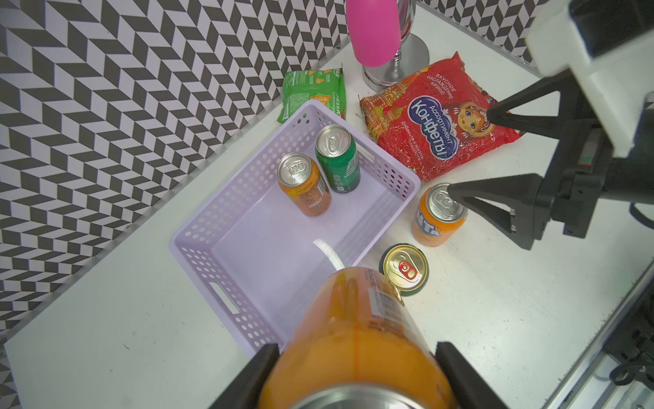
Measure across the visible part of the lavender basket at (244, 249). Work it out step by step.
True size ≈ 34.9 cm
Edges: (212, 308), (366, 135)
Apparent size = √((366 - 212)² + (308 - 135)²) = 232 px
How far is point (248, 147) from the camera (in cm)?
50.8
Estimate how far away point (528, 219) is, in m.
0.167
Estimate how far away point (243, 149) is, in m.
0.507
